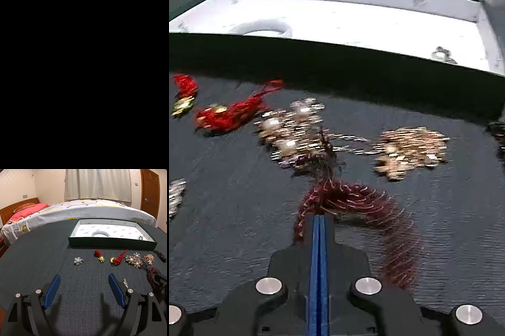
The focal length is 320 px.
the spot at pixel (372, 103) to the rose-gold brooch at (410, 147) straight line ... 2.0 inches
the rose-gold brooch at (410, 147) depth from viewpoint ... 7.1 inches
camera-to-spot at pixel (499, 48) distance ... 9.0 inches
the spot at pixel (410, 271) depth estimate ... 5.2 inches
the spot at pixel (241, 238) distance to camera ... 5.6 inches
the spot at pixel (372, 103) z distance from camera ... 8.5 inches
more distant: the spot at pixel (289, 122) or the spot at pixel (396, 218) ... the spot at pixel (289, 122)
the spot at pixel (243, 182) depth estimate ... 6.6 inches
